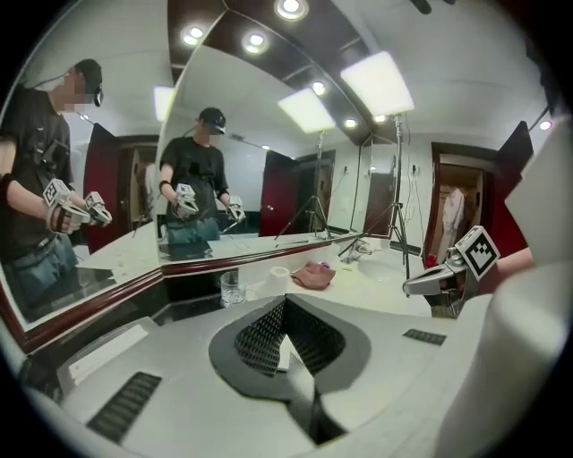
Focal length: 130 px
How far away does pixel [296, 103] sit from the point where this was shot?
Around 748 mm

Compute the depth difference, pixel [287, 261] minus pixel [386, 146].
Around -555 mm

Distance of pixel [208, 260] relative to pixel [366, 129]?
Around 1631 mm

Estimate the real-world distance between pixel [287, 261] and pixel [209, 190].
Around 755 mm

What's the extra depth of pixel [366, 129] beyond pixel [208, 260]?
Around 661 mm

